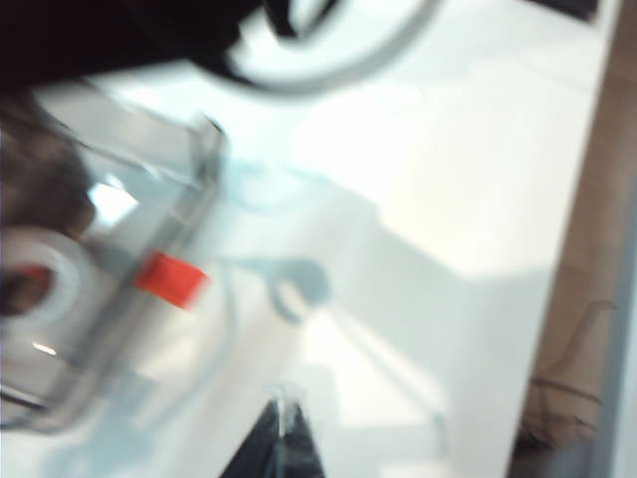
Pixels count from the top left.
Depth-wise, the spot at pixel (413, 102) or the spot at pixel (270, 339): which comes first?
spot at pixel (270, 339)
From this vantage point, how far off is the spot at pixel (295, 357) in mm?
244
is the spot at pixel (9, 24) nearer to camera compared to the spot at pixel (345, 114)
Yes.
